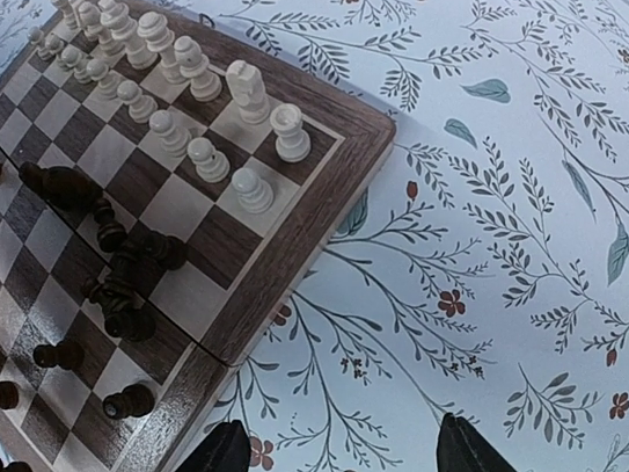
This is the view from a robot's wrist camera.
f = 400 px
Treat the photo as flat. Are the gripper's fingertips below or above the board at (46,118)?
below
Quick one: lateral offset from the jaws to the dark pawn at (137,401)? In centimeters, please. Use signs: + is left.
9.0
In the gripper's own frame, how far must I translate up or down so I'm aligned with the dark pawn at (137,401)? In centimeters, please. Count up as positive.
-4.4
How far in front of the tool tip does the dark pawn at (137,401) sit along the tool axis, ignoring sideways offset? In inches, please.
1.7
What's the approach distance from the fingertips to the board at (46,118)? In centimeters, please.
15.3
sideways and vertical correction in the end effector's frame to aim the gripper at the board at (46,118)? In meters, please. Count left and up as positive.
(0.188, 0.071)
